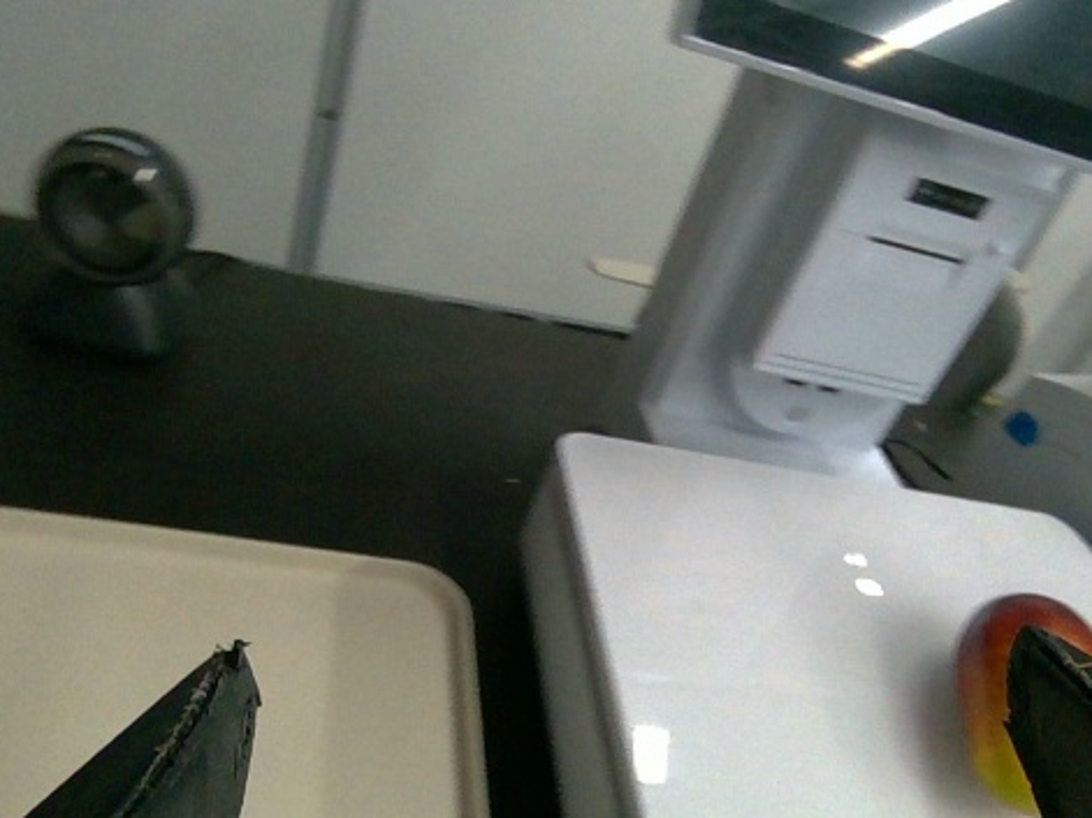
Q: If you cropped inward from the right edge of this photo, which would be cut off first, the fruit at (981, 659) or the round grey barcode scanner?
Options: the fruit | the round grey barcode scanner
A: the fruit
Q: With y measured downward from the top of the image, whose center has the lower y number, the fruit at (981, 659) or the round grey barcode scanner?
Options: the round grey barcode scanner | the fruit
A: the round grey barcode scanner
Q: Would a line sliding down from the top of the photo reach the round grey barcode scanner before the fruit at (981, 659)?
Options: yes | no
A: yes
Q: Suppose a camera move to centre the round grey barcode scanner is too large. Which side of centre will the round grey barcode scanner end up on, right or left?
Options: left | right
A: right
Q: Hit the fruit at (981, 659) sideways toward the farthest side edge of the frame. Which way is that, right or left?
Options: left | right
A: left
